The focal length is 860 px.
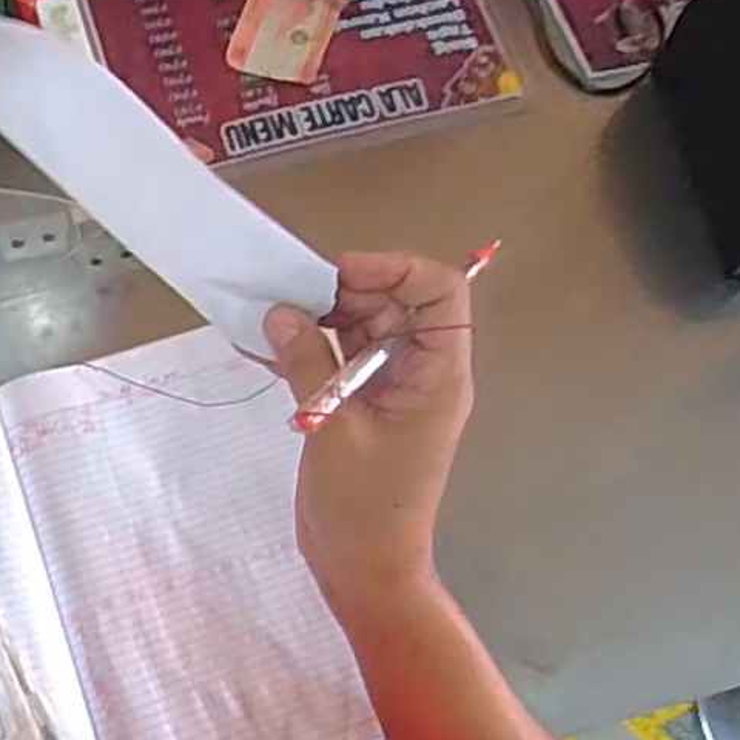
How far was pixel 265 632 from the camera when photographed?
46.7 centimetres

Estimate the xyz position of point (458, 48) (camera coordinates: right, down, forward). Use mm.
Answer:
(53, -220, 693)

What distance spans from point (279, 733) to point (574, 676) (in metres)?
0.18

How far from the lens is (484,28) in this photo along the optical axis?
0.71 meters

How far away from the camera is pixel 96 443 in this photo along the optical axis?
49.4 cm

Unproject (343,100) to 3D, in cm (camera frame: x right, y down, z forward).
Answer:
(-2.6, -17.9, 64.9)

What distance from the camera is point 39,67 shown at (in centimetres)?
35.7

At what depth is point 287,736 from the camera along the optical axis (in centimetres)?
44.4

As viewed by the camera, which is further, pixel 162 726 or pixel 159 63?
pixel 159 63

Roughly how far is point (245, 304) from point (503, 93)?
0.39m

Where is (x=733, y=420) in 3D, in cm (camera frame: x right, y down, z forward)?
(26.8, 4.7, 73.9)

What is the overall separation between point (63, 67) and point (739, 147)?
0.45 metres

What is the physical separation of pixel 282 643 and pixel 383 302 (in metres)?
0.22

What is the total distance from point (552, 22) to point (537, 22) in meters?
0.01

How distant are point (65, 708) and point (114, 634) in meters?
0.05

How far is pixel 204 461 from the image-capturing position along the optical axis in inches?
19.97

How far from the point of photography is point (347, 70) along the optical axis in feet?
2.17

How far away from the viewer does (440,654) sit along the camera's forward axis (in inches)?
13.55

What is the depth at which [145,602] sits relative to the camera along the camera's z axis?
45.8 centimetres
